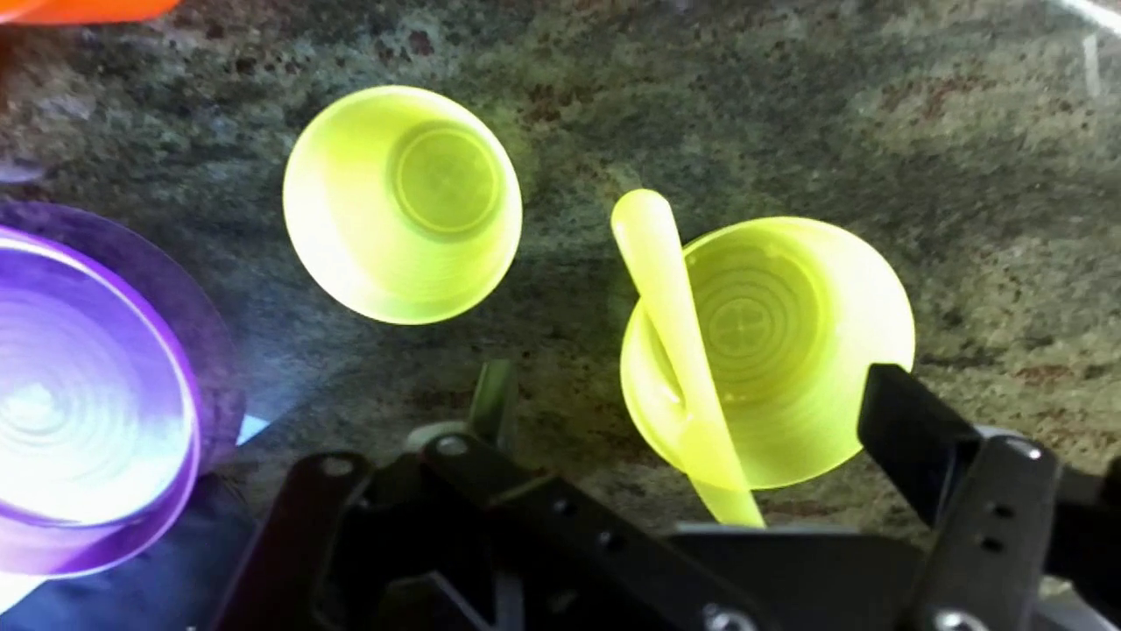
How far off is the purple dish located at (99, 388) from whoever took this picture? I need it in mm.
I'd say 315 mm.

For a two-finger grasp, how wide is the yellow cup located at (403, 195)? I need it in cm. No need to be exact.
Just about 8 cm.

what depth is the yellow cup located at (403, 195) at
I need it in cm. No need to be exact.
Roughly 29 cm from the viewpoint.

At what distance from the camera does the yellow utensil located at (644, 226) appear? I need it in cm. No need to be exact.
About 24 cm.

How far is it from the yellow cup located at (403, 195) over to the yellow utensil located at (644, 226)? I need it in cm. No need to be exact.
12 cm

